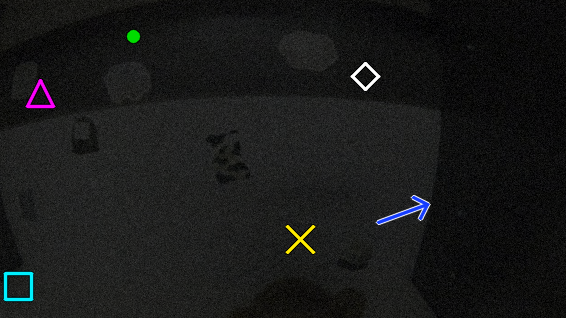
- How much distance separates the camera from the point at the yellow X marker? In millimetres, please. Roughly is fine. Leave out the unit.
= 270
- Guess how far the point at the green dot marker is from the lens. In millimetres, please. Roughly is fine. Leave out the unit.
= 224
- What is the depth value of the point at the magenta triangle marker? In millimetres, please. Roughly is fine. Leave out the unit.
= 220
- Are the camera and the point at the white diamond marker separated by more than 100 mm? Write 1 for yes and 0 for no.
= 1
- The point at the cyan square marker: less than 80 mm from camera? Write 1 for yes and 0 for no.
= 0
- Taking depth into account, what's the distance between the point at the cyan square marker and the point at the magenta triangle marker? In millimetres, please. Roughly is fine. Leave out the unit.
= 253
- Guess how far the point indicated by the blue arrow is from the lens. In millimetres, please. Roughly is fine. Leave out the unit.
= 273
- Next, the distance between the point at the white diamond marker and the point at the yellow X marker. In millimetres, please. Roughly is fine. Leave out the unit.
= 183
